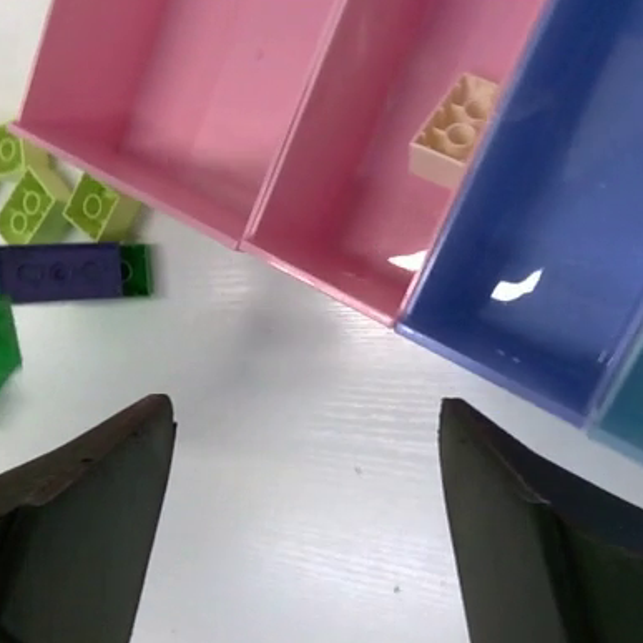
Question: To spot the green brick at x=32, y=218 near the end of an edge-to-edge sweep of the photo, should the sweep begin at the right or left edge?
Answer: Right

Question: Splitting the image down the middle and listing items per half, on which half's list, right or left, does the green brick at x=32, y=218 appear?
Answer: Left

